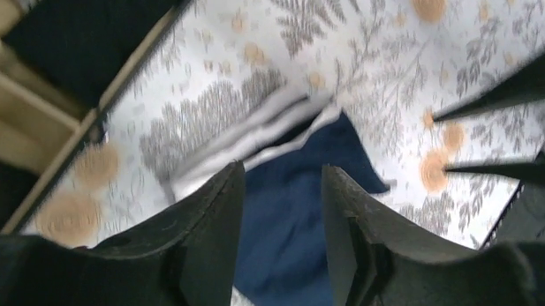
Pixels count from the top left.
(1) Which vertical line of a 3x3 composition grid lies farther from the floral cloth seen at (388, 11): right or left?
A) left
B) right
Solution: A) left
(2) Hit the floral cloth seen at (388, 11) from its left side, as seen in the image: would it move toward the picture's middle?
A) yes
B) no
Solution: B) no
